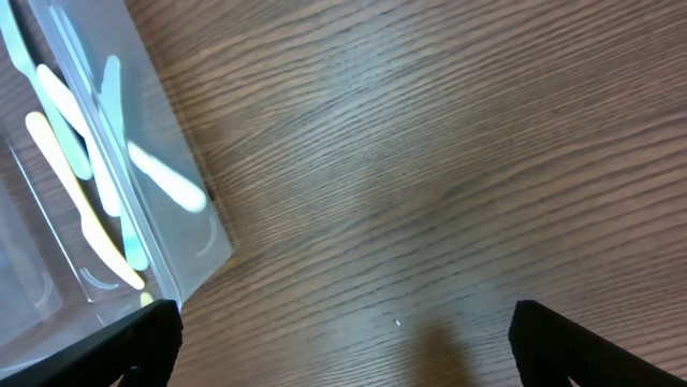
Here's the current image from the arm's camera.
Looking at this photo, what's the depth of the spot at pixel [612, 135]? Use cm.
23.5
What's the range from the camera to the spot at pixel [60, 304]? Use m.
0.335
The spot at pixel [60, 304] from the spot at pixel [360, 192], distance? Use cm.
31.4
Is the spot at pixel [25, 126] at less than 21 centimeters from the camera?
no
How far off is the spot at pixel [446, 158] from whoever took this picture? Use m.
0.255
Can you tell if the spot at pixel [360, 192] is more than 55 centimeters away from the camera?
no
